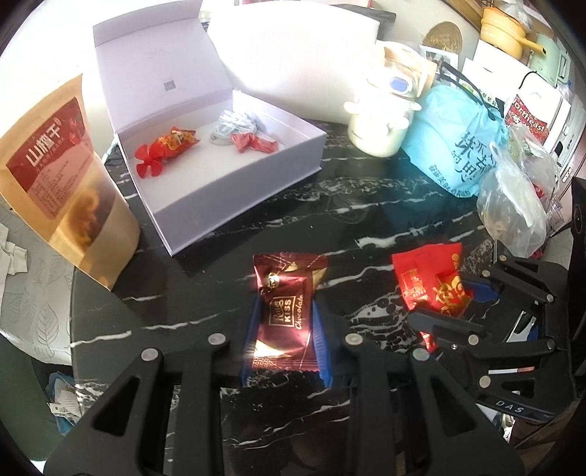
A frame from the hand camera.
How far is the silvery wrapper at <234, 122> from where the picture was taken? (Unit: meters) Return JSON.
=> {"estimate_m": 0.316}
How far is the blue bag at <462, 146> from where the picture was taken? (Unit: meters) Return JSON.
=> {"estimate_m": 0.238}
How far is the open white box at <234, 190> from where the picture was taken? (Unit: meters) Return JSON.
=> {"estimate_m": 0.214}
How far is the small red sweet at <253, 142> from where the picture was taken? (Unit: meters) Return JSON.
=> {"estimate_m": 0.306}
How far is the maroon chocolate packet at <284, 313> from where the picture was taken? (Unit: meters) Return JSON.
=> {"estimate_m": 0.115}
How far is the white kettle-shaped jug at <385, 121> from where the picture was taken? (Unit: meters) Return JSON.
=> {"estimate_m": 0.266}
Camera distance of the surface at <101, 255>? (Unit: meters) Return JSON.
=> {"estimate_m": 0.153}
